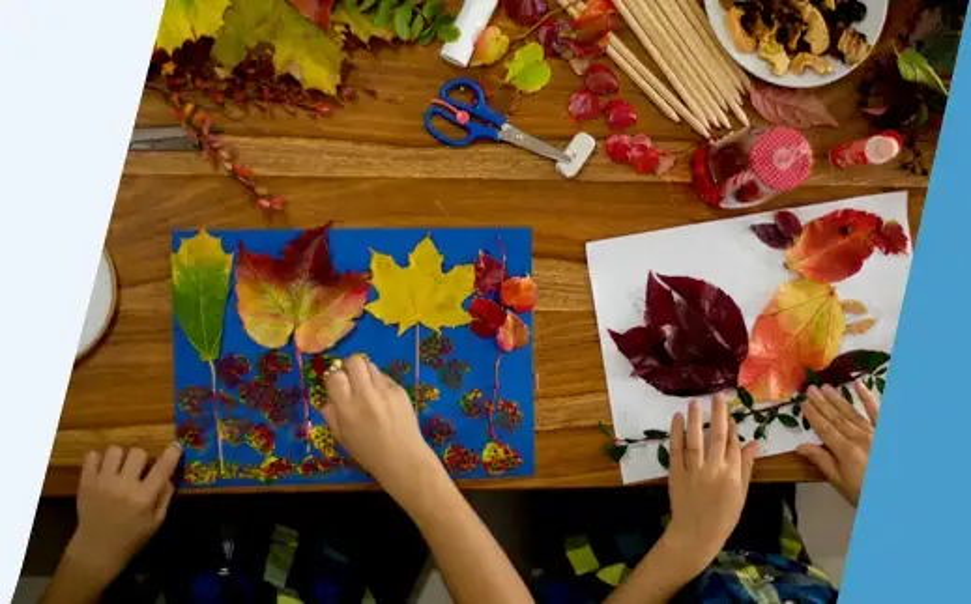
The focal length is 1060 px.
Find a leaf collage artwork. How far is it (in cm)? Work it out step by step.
Position in the image: (345, 313)
Endpoints: (176, 354), (528, 339)
Size in pixels = √((528 − 176)² + (354 − 339)²) = 352 px
Real size ≈ 29.2 cm
Distance from the camera = focal length × real size ÷ size in pixels = 1060 × 29.2 ÷ 352 = 87.9 cm
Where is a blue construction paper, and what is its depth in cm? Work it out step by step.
Position in the image: (375, 348)
Endpoints: (176, 382), (532, 326)
Size in pixels = √((532 − 176)² + (382 − 326)²) = 360 px
Real size ≈ 30.0 cm
Distance from the camera = focal length × real size ÷ size in pixels = 1060 × 30.0 ÷ 360 = 88.3 cm
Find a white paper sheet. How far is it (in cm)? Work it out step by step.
Position in the image: (745, 287)
Endpoints: (603, 354), (910, 230)
Size in pixels = √((910 − 603)² + (354 − 230)²) = 331 px
Real size ≈ 28.0 cm
Distance from the camera = focal length × real size ÷ size in pixels = 1060 × 28.0 ÷ 331 = 89.7 cm
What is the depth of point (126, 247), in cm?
86.5
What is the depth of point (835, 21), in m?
0.87
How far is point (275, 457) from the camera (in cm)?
87.2
